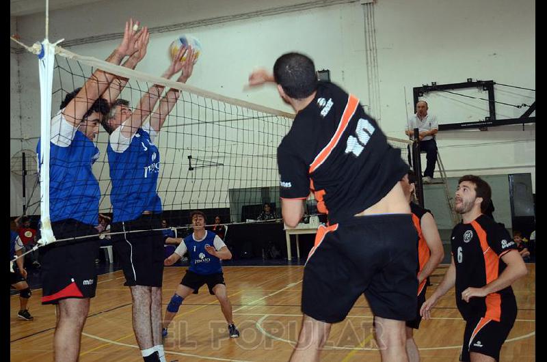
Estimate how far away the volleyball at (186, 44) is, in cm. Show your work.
Edges: (168, 48), (201, 48)
Real span ≈ 28.1 cm
Span in pixels = 201 - 168 = 33 px
Focal length ≈ 530 px
Distance = focal length * real span / span in pixels = 530 * 28.1 / 33 = 451.3 cm
